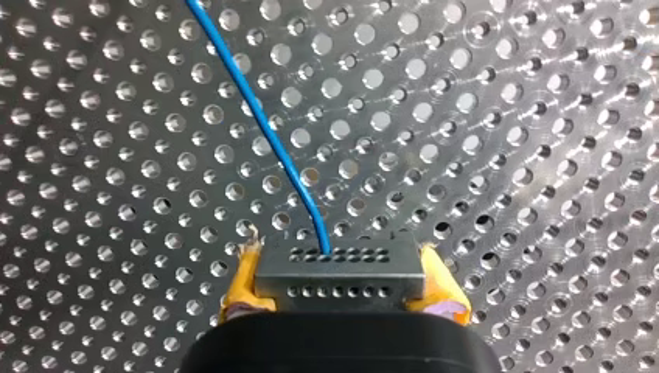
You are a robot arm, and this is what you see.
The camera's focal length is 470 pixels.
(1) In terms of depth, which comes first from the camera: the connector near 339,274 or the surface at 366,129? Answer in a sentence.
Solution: Between the connector near 339,274 and the surface at 366,129, the one more in the foreground is the connector near 339,274.
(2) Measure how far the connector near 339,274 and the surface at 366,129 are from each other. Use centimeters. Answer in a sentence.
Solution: A straight line from the connector near 339,274 to the surface at 366,129 would be 13 cm long.
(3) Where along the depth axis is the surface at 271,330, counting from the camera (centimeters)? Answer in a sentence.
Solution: In this image, the depth of the surface at 271,330 is roughly 8 cm.
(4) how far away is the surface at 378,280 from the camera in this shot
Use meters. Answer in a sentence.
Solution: In this image, the depth of the surface at 378,280 is roughly 0.11 m.
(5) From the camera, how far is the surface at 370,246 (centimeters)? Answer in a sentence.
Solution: In camera coordinates, the surface at 370,246 has a depth of 12 cm.
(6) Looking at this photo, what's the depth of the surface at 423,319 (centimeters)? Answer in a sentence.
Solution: From where the picture was taken, the surface at 423,319 is about 8 cm away.
